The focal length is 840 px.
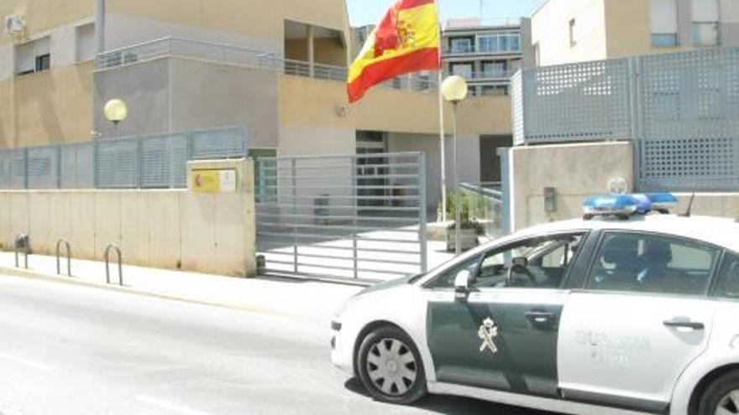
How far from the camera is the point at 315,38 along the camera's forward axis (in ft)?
123

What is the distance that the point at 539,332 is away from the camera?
5879 millimetres

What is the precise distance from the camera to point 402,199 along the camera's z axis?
45.4 feet

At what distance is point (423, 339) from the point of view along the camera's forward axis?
654 centimetres

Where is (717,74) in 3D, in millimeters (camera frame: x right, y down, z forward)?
(4623, -1773, 11102)

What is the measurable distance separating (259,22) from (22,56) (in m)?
9.02

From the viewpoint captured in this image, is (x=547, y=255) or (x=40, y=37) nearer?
(x=547, y=255)

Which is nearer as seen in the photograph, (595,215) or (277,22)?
(595,215)

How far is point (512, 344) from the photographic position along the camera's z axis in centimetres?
601

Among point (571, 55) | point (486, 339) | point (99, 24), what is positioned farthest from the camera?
point (571, 55)

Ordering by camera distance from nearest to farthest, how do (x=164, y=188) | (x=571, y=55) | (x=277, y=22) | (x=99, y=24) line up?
(x=164, y=188), (x=99, y=24), (x=277, y=22), (x=571, y=55)

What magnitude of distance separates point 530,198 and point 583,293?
653cm

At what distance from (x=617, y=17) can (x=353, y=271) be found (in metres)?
22.6

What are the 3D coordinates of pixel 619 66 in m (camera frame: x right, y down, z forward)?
(3.52, -1.99, 11.79)

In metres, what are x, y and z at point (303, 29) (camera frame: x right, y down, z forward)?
(-2.79, -7.55, 35.44)

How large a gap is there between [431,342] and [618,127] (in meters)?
6.50

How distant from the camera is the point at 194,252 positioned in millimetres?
17516

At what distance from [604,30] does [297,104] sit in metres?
13.3

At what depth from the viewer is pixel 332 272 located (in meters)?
16.5

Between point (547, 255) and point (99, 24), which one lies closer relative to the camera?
point (547, 255)

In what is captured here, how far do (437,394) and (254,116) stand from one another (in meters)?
20.9

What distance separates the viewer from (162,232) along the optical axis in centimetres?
1839

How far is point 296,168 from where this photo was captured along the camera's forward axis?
52.2 ft
